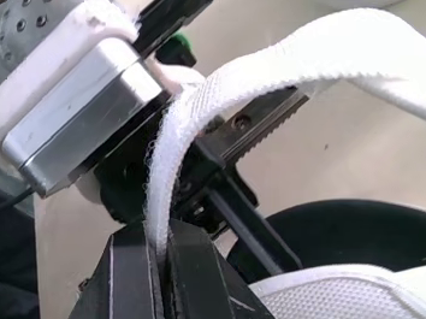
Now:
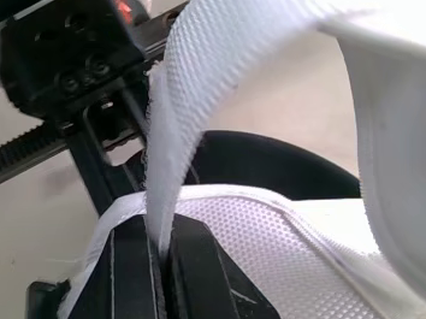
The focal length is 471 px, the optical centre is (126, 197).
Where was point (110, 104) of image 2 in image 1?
[201, 209]
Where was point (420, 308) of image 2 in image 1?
out of view
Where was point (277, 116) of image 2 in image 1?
[375, 170]
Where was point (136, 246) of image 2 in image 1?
on the gripper
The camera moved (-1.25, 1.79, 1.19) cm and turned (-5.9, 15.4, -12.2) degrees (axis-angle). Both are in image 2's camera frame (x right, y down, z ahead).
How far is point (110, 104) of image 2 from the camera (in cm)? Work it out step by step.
Same point in image 1: (201, 209)
Lens distortion: small
Without the rotation = (201, 209) rotated by (5.9, -15.4, 12.2) degrees = (75, 163)
Shift in y = 163 - 104 = 59 px
Pixels from centre = 163 - 197 = -34 px
Depth = (focal length × move down - pixels from centre × move ahead) / shift = (471 × 1.79 - (-34) × 1.19) / 59 = (843.09 - (-40.46)) / 59 = 883.55 / 59 = 15.0 cm
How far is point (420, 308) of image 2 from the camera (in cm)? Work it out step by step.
Same point in image 1: out of view, so can't triangulate
Estimated depth ≈ 9.7 cm
